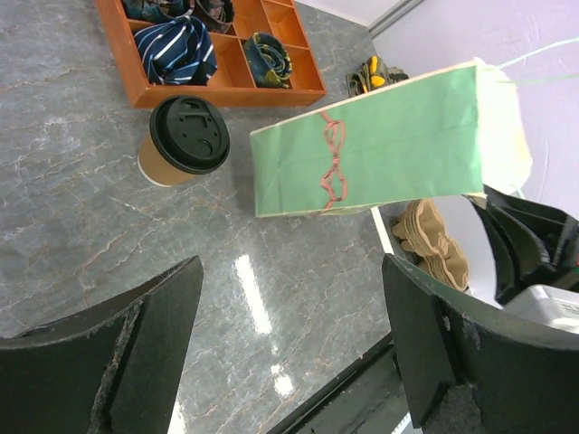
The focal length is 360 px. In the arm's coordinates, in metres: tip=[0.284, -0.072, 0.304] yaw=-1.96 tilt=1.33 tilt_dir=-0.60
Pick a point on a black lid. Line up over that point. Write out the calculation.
Black lid: pixel (190, 135)
Where the gripper would land: (111, 318)
Gap right in the image ≈ 0.021 m
Gap up in the image ≈ 0.176 m
Image right, in the arm's axes = (cos(yaw), sin(yaw)) = (cos(-1.96), sin(-1.96)) = (-0.379, -0.925)
Image up, in the arm's axes = (-sin(yaw), cos(yaw)) = (0.925, -0.379)
Move = gap right × image right + gap up × image up = 0.021 × (-0.379, -0.925) + 0.176 × (0.925, -0.379) = (0.155, -0.086) m
New position = tip + move = (0.284, -0.072) + (0.155, -0.086) = (0.439, -0.158) m
Length of the move = √(0.155² + (-0.086)²) = 0.177 m
Lined up already (within 0.02 m)? 0.177 ≥ 0.02, so no
